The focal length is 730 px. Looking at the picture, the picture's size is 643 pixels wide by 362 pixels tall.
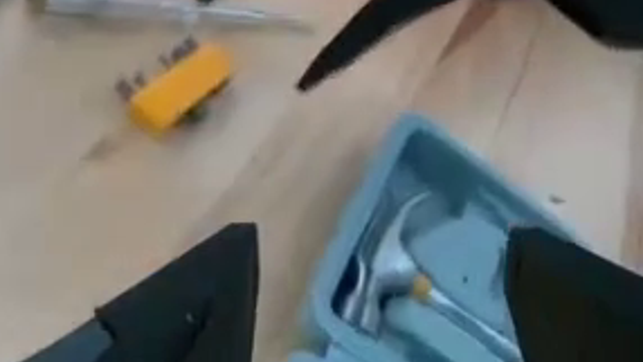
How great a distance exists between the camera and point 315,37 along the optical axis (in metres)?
0.354

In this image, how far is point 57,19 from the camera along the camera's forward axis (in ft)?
0.922

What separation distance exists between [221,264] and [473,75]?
34.0 cm

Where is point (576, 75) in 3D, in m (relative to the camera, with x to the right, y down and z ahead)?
(0.166, -0.069, 0.468)

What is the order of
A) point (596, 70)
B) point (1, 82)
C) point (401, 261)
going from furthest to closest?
point (596, 70)
point (401, 261)
point (1, 82)

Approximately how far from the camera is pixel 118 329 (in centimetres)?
7.2

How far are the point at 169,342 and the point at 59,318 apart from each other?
0.173 meters

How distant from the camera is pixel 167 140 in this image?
0.279 metres

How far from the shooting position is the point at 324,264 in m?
0.260

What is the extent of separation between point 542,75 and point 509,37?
0.104 ft

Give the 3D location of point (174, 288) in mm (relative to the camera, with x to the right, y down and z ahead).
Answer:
(-16, 12, 82)

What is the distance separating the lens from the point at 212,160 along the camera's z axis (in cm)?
28.5

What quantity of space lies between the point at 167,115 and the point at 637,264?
267 mm

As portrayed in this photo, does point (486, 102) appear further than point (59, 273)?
Yes

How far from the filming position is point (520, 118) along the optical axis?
0.408 meters

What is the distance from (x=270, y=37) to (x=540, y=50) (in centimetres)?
20.5

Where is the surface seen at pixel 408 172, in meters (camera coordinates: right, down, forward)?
(0.038, -0.004, 0.319)

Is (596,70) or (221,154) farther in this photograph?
(596,70)

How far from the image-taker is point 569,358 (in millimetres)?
88

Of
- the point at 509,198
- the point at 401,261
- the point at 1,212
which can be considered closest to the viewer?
the point at 1,212

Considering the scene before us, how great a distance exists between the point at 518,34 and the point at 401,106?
0.452ft

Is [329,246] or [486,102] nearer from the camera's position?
[329,246]

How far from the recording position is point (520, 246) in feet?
0.340
